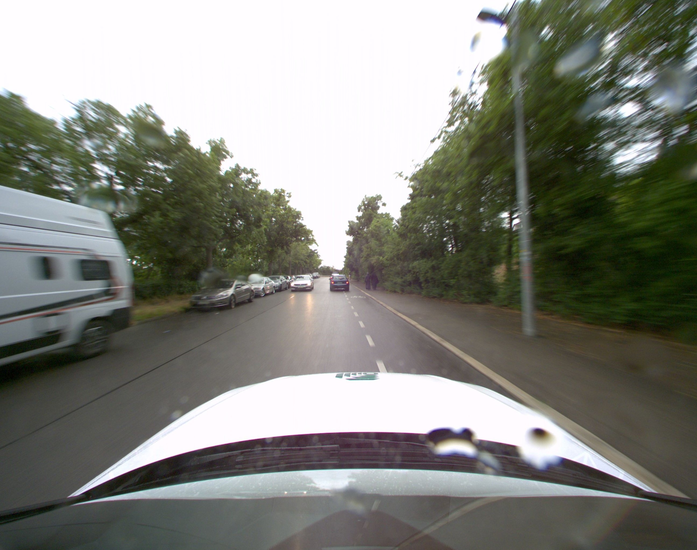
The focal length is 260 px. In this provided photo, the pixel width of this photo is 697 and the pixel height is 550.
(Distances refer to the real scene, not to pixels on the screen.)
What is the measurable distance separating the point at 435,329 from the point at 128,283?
24.6 feet

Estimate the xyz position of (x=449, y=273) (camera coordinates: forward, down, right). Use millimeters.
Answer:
(14486, 5, 5338)

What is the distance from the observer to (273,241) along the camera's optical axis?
30.0 metres

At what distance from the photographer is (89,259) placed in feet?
17.0

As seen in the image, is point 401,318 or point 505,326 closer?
point 505,326

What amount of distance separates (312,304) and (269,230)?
1943 centimetres

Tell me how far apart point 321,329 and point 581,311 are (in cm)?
732

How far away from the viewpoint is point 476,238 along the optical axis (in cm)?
1328

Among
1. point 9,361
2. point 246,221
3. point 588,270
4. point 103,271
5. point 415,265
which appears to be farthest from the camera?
point 246,221

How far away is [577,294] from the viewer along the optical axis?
7.55 m

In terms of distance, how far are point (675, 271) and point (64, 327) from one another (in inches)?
516

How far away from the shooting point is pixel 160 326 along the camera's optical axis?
833 cm

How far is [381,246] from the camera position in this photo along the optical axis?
942 inches

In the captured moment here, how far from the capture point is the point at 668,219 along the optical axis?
4661mm

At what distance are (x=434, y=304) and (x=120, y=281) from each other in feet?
35.8

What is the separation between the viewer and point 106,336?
17.8 feet

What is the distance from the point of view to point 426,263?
1490 centimetres

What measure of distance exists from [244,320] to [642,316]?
35.9ft

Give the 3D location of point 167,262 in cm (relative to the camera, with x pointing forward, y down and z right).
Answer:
(1973, -80, -1410)

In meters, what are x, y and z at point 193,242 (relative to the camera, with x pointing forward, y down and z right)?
(13.44, -1.58, -8.23)

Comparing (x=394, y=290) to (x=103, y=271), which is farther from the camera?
(x=394, y=290)

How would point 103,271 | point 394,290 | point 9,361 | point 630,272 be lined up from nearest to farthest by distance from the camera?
point 9,361, point 103,271, point 630,272, point 394,290

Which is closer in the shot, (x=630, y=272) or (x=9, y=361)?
(x=9, y=361)
